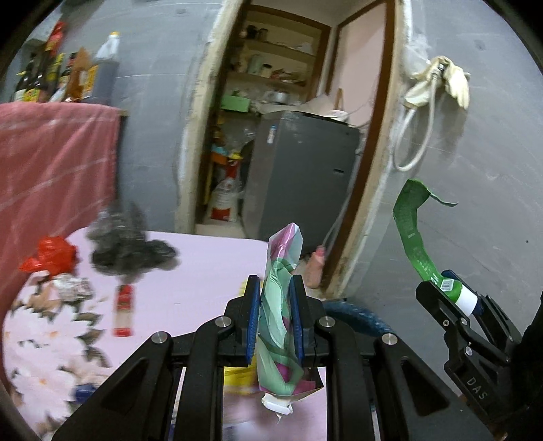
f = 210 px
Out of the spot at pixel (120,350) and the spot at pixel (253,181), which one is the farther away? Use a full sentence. As for the spot at pixel (120,350) and the spot at pixel (253,181), the farther away is the spot at pixel (253,181).
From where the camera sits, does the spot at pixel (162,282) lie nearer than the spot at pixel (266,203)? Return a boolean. true
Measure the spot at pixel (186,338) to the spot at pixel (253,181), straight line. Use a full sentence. The distance from the spot at pixel (186,338) to the spot at pixel (253,181) is 129.7 cm.
